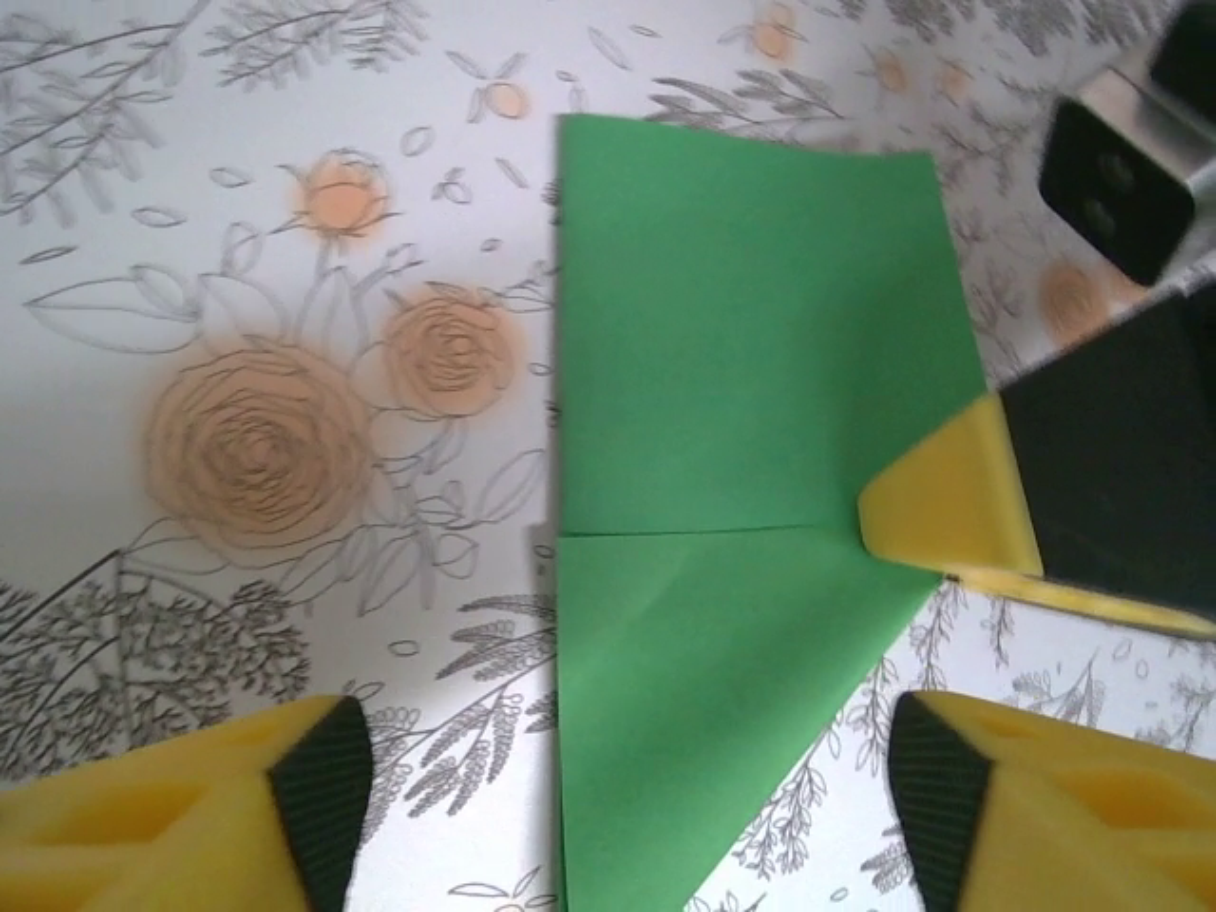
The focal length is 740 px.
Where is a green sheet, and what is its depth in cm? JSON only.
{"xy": [766, 333], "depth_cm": 18.9}
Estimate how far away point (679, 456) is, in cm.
17.2
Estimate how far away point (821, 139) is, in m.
0.217
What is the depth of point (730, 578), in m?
0.171
